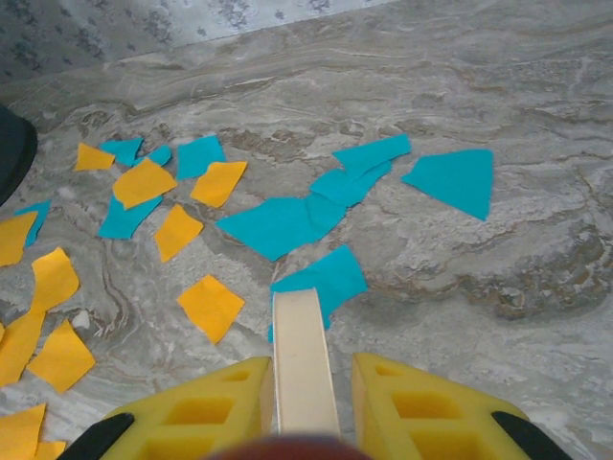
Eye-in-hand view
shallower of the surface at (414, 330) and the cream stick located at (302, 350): the cream stick located at (302, 350)
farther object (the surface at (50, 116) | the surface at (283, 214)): the surface at (50, 116)
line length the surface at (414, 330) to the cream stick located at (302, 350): 5.6 inches
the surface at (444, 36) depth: 16.6 inches
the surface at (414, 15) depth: 17.9 inches
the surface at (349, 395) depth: 10.3 inches
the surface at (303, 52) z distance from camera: 18.5 inches
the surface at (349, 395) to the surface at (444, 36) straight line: 15.4 inches
